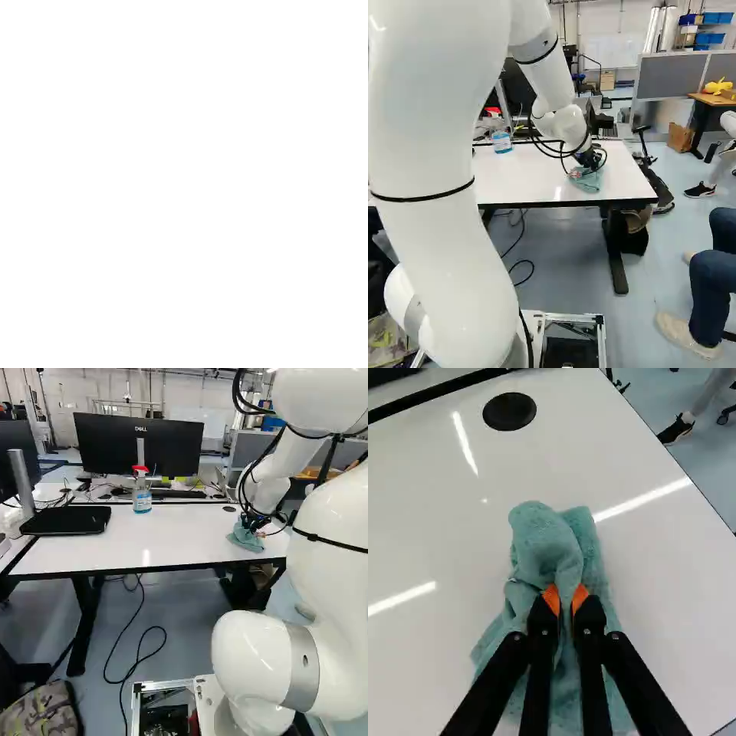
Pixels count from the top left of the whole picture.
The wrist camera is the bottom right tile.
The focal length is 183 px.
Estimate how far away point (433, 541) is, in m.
0.238
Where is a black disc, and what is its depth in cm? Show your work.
Location: (510, 412)
Edge pixels: (482, 412), (536, 412)
Size in the image = 536 - 482 = 54 px
Actual size ≈ 9.1 cm
Depth = focal length · actual size / size in the image = 183 · 9.1 / 54 = 30.8 cm
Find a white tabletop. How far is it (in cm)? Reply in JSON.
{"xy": [404, 533], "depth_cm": 24.2}
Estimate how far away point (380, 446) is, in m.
0.287
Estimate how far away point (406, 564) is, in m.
0.229
